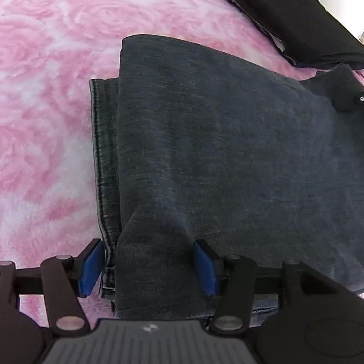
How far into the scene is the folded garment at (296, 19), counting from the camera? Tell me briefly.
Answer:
37.5 cm or so.
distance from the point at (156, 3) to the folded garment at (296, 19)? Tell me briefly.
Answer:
Around 24.3 cm.
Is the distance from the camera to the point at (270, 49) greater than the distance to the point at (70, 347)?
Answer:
Yes.
